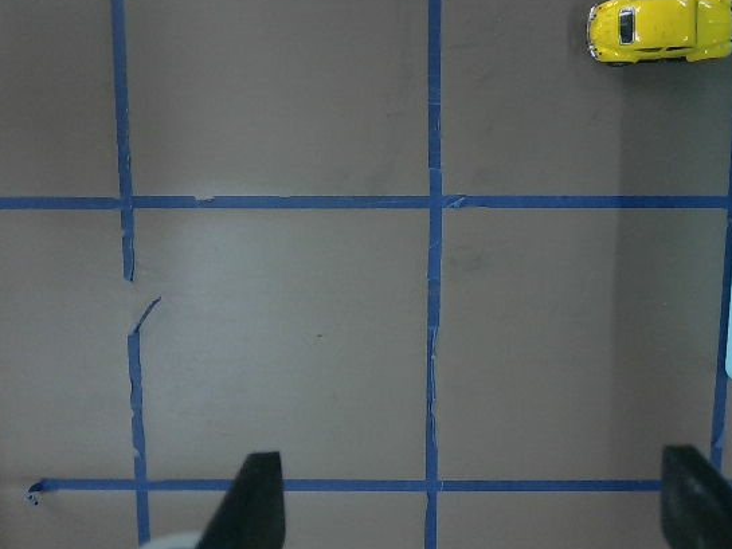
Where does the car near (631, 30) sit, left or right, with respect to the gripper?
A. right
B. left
A
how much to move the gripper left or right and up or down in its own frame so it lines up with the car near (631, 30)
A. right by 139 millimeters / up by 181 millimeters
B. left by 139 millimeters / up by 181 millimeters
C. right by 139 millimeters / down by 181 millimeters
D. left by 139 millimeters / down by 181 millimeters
A
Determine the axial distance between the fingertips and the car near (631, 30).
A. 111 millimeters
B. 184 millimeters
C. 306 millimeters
C
